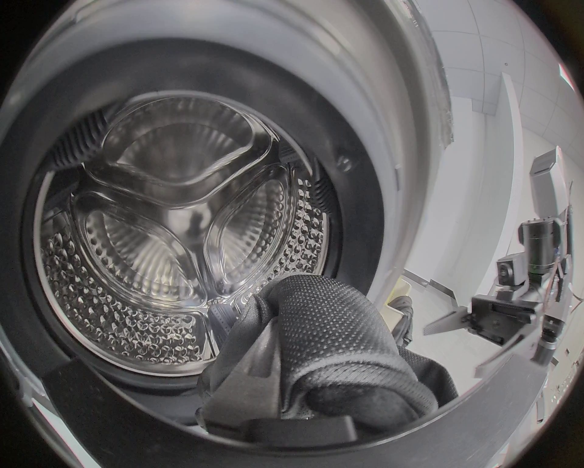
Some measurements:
(1) Camera distance of the surface at column 263, row 267? [centimetres] Number only.
Solution: 43.3
(2) Between the drum at column 151, row 244 and the surface at column 246, row 257, how much farther out is the latter? [centimetres] Number only.
Solution: 16.2
(3) What's the distance to the surface at column 398, row 330 from the camera position? [centimetres] Number only.
Solution: 39.4
(4) Is the surface at column 190, row 171 nearer to the camera than the surface at column 348, row 233, or the other way round?
Solution: surface at column 348, row 233
(5) What's the length of the vector from the surface at column 251, row 268 to the drum at column 151, row 244? [centimetres] Number only.
Solution: 25.6
(6) what depth is the surface at column 420, row 329 at
[centimetres] Number only.
Solution: 84.3
(7) Depth reading at the surface at column 251, row 268? [centimetres] Number only.
Solution: 42.9
(8) Measure how far the surface at column 190, row 171 and the surface at column 348, row 233 are from each other. [centimetres] Number only.
Solution: 28.6
